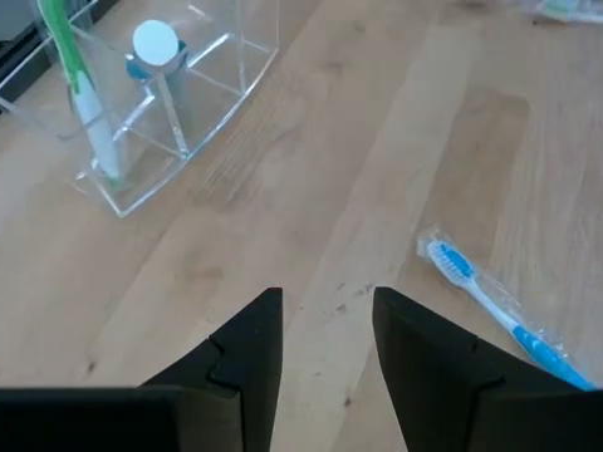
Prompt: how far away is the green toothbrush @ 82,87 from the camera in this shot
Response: Estimated at 21.7 centimetres.

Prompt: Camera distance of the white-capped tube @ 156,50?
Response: Roughly 20.9 centimetres.

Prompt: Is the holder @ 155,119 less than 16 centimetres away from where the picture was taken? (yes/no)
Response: No.

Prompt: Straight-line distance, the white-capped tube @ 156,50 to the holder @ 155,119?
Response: ~8.6 centimetres

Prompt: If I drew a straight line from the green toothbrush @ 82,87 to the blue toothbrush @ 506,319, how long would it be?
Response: roughly 26.9 centimetres

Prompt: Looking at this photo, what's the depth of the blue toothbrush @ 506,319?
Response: 23.2 centimetres or so.

